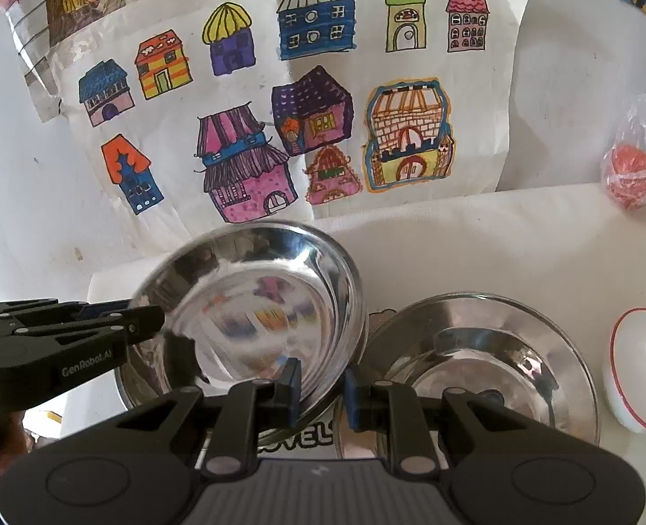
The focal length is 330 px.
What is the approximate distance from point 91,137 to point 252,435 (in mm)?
285

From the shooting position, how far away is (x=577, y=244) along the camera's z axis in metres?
0.25

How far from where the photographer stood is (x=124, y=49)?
0.18 meters

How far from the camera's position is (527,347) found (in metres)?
0.18

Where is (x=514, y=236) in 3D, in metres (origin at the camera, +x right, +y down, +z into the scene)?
(0.173, -0.026, 0.265)

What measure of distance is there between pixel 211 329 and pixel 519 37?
1.129 feet

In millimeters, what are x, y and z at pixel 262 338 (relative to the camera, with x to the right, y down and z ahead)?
(-37, 46, 197)

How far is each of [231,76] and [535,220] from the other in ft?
0.97

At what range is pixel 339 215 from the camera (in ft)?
1.04

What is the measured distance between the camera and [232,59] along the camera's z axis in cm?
20.5

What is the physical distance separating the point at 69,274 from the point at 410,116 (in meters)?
0.42

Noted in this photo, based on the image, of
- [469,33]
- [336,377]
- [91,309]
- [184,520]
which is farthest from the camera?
[469,33]

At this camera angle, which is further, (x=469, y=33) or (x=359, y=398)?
(x=469, y=33)

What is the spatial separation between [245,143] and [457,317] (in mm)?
209

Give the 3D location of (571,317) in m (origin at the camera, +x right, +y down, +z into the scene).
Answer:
(0.192, 0.038, 0.201)

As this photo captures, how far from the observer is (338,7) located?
0.612 ft

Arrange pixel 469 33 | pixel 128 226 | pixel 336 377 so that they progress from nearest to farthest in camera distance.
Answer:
1. pixel 336 377
2. pixel 469 33
3. pixel 128 226

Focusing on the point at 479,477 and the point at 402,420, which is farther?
the point at 402,420

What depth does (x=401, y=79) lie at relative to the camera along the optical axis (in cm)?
23.3

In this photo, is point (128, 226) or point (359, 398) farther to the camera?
point (128, 226)

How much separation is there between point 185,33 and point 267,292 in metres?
0.20

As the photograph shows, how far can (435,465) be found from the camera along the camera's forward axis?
0.171 feet

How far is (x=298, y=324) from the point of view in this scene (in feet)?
0.63
